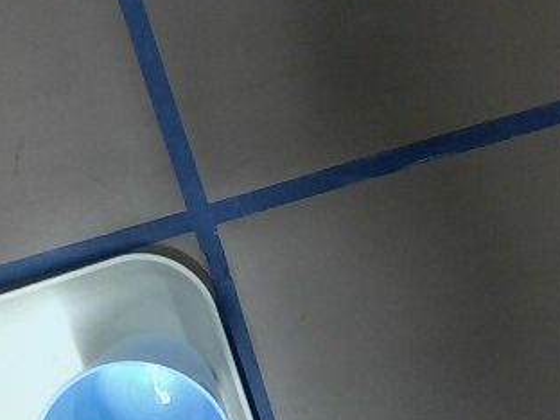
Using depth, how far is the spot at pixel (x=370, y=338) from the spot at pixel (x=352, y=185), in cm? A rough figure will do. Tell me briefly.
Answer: My estimate is 7 cm.
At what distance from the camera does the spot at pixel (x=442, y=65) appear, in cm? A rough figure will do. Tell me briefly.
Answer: 37 cm from the camera.
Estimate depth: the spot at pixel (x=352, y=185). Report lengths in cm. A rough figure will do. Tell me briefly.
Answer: About 38 cm.
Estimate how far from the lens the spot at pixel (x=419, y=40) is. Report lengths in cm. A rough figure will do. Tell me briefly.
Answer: Approximately 37 cm.
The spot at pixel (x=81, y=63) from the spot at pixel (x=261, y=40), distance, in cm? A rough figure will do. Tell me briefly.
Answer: That's roughly 8 cm.
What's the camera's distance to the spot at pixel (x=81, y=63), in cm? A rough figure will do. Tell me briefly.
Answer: It's roughly 36 cm from the lens.
